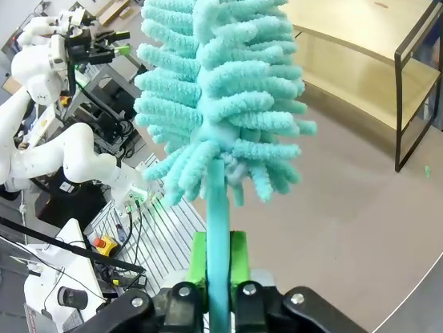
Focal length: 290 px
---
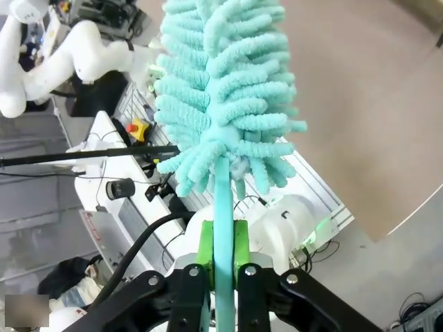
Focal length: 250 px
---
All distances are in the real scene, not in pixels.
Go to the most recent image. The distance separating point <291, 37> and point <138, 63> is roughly 23.5 in.
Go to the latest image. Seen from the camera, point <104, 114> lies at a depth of 43.3 in.
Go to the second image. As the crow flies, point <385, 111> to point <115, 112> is 47.0 in.
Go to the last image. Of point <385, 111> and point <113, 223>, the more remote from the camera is point <113, 223>.
